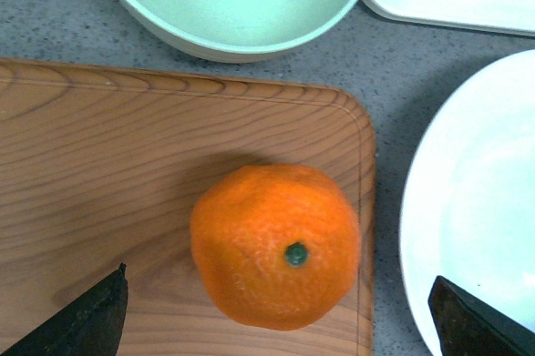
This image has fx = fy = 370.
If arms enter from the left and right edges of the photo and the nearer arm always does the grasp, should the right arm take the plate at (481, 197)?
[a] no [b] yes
b

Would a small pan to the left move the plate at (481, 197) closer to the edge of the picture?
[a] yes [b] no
a

